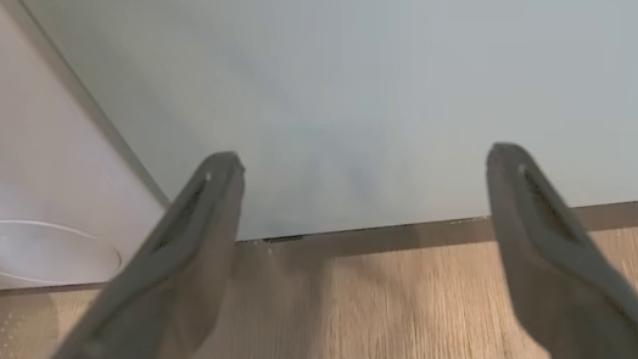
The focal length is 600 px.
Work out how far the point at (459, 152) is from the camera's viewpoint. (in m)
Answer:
0.342 metres
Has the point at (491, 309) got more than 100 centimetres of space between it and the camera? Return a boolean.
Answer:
false
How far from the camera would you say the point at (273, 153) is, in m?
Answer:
0.342 metres
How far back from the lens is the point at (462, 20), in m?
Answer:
0.253 metres
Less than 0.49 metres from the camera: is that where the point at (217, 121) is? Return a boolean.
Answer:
true
